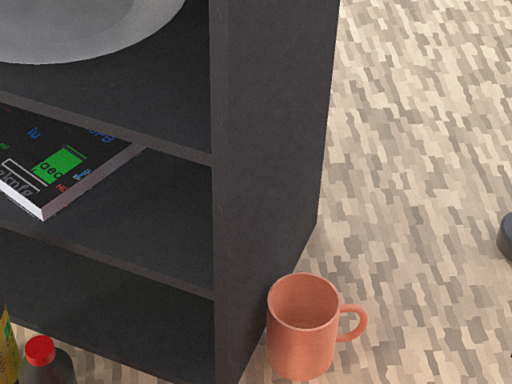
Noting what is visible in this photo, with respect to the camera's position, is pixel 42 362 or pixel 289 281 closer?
pixel 42 362

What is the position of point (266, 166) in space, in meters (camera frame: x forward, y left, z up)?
(0.886, -0.010, 0.025)

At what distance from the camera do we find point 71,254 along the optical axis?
117.3cm

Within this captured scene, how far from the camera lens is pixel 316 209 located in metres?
1.207

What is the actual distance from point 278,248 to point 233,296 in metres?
0.153

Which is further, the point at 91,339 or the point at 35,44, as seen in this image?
the point at 91,339

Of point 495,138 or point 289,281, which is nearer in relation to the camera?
point 289,281

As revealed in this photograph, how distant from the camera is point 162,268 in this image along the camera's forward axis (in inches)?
36.13

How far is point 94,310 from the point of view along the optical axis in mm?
1111

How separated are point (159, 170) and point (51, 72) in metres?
0.217

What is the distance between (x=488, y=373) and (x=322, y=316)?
21.0 cm

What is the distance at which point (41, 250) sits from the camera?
117.6cm

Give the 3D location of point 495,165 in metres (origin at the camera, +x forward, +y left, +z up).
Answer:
(1.329, -0.354, 0.040)

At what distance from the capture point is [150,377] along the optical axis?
1.065 meters

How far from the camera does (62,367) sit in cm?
94.7

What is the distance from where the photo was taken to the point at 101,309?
3.651 feet

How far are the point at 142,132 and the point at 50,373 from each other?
309 millimetres
